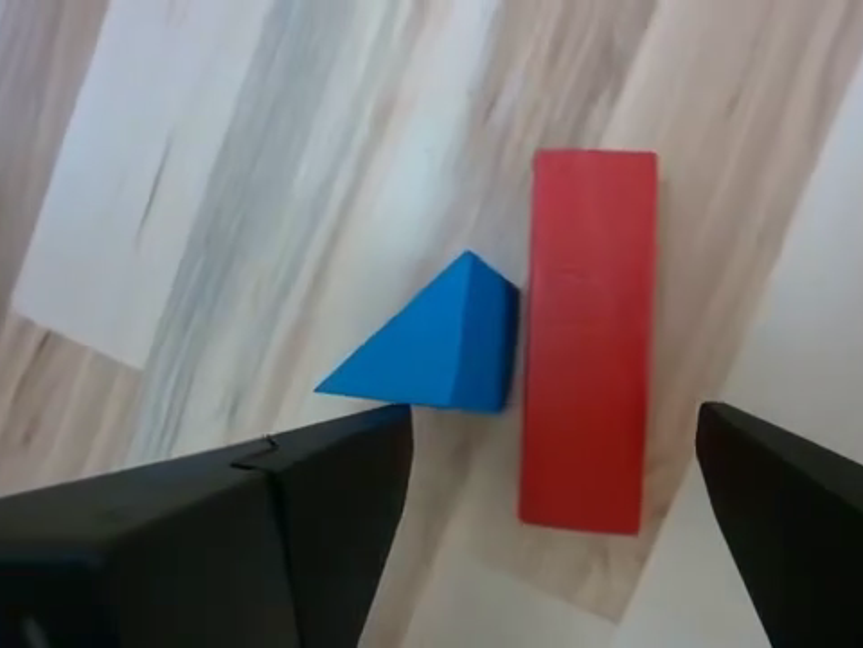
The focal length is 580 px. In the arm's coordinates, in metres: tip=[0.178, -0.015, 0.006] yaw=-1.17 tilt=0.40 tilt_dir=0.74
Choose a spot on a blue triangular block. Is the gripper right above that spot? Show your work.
Blue triangular block: pixel (441, 342)
Going straight down, the gripper lands at: (555, 427)
Error right in the image ≈ -0.021 m
Error up in the image ≈ 0.018 m
Image right, in the arm's axes = (cos(yaw), sin(yaw)) = (cos(-1.17), sin(-1.17)) = (0.390, -0.921)
Image up, in the arm's axes = (-sin(yaw), cos(yaw)) = (0.921, 0.390)
Move = error right * image right + error up * image up = -0.021 * (0.390, -0.921) + 0.018 * (0.921, 0.390) = (0.008, 0.026) m
Goal = tip + move = (0.178, -0.015) + (0.008, 0.026) = (0.186, 0.011) m
Distance to move = sqrt(0.008^2 + 0.026^2) = 0.027 m
Lined up (within 0.02 m)? 0.027 >= 0.02, so no
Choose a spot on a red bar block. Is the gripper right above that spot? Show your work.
Red bar block: pixel (590, 342)
Going straight down, the gripper lands at: (555, 427)
Error right in the image ≈ 0.006 m
Error up in the image ≈ 0.017 m
Image right, in the arm's axes = (cos(yaw), sin(yaw)) = (cos(-1.17), sin(-1.17)) = (0.390, -0.921)
Image up, in the arm's axes = (-sin(yaw), cos(yaw)) = (0.921, 0.390)
Move = error right * image right + error up * image up = 0.006 * (0.390, -0.921) + 0.017 * (0.921, 0.390) = (0.018, 0.001) m
Goal = tip + move = (0.178, -0.015) + (0.018, 0.001) = (0.196, -0.014) m
Distance to move = sqrt(0.018^2 + 0.001^2) = 0.018 m
Lined up (within 0.02 m)? 0.018 < 0.02, so yes
